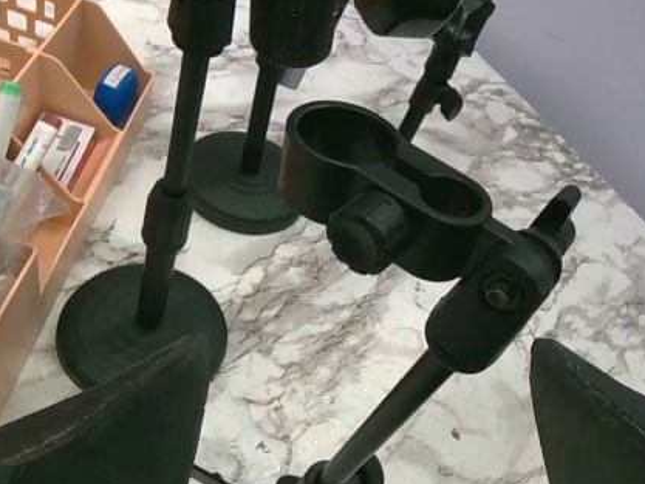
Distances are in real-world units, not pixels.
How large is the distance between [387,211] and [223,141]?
0.444m

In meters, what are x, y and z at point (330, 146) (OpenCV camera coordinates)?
(0.002, -0.025, 0.161)

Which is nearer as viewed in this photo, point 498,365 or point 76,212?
point 76,212

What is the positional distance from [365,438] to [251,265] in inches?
12.33

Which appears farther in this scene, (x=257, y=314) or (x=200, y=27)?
(x=257, y=314)

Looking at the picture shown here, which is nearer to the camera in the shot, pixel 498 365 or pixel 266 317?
pixel 266 317

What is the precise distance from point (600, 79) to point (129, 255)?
633mm

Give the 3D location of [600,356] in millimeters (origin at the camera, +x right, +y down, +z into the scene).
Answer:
(273, 112, 562)

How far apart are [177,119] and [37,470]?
0.229m

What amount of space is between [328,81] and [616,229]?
0.390 m

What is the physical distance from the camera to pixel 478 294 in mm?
136

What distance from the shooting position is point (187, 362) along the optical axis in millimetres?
136

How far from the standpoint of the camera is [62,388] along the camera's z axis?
398 mm

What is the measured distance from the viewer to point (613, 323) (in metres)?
0.597

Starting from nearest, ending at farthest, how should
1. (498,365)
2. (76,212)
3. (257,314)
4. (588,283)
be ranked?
(76,212) → (257,314) → (498,365) → (588,283)

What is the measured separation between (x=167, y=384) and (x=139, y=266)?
1.133 feet

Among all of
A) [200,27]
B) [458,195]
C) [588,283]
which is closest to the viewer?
[458,195]

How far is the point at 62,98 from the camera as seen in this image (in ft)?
1.574

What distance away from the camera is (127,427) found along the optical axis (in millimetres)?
106

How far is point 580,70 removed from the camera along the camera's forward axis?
79.1 cm

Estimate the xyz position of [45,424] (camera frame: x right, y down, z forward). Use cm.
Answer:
(-4.2, 2.8, 9.5)

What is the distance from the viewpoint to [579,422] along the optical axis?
10.2 cm

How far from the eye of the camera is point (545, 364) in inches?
5.00
